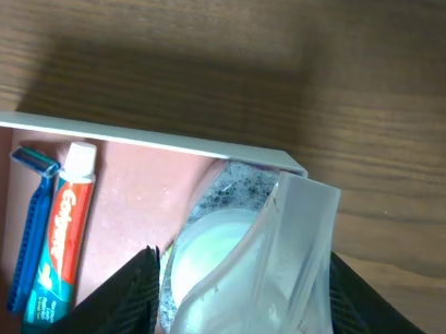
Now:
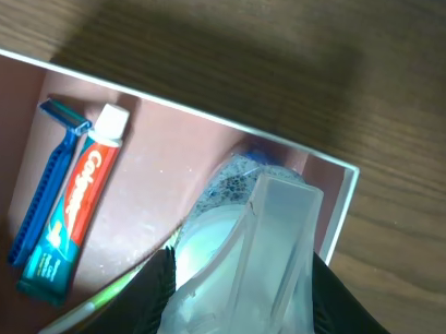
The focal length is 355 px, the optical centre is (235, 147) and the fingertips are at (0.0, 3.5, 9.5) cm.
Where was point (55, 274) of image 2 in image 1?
[53, 315]
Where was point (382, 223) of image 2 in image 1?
[372, 215]
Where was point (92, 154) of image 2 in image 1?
[65, 194]
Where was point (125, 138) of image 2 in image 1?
[99, 172]
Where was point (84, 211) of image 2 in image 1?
[69, 249]
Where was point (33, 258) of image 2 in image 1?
[30, 302]
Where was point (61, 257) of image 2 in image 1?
[56, 298]
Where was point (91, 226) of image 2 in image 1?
[81, 263]
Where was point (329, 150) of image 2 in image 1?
[301, 149]
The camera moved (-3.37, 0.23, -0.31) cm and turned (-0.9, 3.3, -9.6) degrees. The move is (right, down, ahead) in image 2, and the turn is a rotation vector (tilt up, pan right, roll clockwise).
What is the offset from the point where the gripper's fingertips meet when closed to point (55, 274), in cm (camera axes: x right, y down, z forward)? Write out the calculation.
In image 1: (53, 315)
Lens distortion: small
With the camera's turn undone = (53, 315) rotated by (0.9, -3.3, 9.6) degrees = (2, 279)
Shift in x = 2 − 55 = -53 px
Pixels from centre = 2 − 235 = -233 px
Depth = (focal length × move right − pixels from centre × move ahead) ÷ shift = (355 × (-3.37) − (-233) × (-0.31)) ÷ (-53) = (-1196.35 − 72.23) ÷ (-53) = -1268.58 ÷ (-53) = 23.9 cm
Right of the camera = (x − centre x) × depth ÷ focal length = (55 − 235) × 23.9 ÷ 355 = -12.1 cm
Down from the camera = (y − centre y) × depth ÷ focal length = (274 − 147) × 23.9 ÷ 355 = 8.6 cm
Offset = (right, down, depth) − fingertips = (-12.1, 8.6, 23.9) − (0.0, 3.5, 9.5) = (-12.1, 5.1, 14.4) cm
Would the fingertips close on that exact spot? no
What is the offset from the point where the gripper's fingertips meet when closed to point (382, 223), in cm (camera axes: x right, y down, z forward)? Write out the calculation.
In image 1: (372, 215)
Lens distortion: small
With the camera's turn undone = (372, 215) rotated by (0.9, -3.3, 9.6) degrees = (336, 228)
Shift in x = 336 − 382 = -46 px
Pixels from centre = 336 − 235 = 101 px
Depth = (focal length × move right − pixels from centre × move ahead) ÷ shift = (355 × (-3.37) − 101 × (-0.31)) ÷ (-46) = (-1196.35 − (-31.31)) ÷ (-46) = -1165.04 ÷ (-46) = 25.3 cm
Right of the camera = (x − centre x) × depth ÷ focal length = (382 − 235) × 25.3 ÷ 355 = 10.5 cm
Down from the camera = (y − centre y) × depth ÷ focal length = (223 − 147) × 25.3 ÷ 355 = 5.4 cm
Offset = (right, down, depth) − fingertips = (10.5, 5.4, 25.3) − (0.0, 3.5, 9.5) = (10.5, 1.9, 15.8) cm
Would the fingertips close on that exact spot? no
